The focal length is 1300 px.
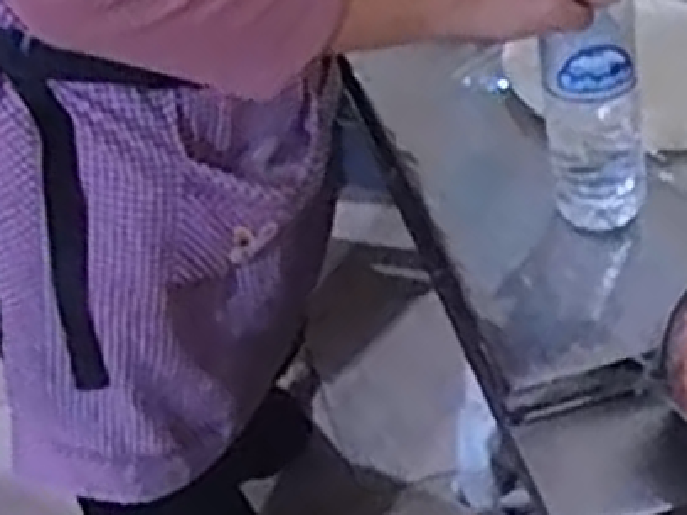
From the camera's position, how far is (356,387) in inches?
74.17

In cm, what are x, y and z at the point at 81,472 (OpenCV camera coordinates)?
(-22.2, 18.1, 112.5)

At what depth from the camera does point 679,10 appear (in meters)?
1.086

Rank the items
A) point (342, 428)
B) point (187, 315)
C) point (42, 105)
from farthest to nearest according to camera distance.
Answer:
point (342, 428), point (187, 315), point (42, 105)

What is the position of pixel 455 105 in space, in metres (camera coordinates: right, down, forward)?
(0.095, -0.130, 1.095)

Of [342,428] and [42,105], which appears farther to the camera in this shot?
[342,428]

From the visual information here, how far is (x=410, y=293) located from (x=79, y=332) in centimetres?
102.8

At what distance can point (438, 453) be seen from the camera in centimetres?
171.5

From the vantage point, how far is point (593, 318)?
0.984 meters

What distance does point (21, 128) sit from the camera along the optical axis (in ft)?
2.923

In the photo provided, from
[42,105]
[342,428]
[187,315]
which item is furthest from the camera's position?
[342,428]

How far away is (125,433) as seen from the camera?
1068 millimetres

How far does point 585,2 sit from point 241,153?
0.285 m

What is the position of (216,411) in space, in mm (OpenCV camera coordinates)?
(-106, 128, 1105)

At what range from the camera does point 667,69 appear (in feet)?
3.436

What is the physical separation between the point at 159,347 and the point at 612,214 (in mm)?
356

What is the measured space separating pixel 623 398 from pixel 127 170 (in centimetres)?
37.3

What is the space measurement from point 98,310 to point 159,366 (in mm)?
84

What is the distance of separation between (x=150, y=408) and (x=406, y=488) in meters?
0.764

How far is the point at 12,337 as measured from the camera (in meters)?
1.011

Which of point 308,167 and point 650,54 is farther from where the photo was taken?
point 650,54

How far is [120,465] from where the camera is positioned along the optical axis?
3.602ft
